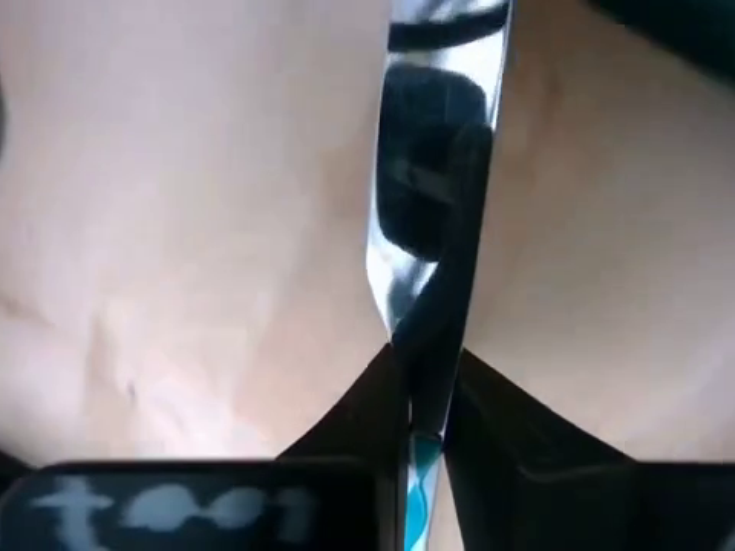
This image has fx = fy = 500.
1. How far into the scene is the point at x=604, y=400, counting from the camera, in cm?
approximately 11.2 cm
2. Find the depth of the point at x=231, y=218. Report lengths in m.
approximately 0.118 m
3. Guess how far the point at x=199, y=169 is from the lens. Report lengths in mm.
approximately 115 mm
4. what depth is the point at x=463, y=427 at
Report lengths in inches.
approximately 3.1 in
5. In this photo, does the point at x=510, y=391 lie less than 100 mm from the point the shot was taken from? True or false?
true
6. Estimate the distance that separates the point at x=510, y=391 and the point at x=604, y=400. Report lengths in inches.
approximately 1.9 in
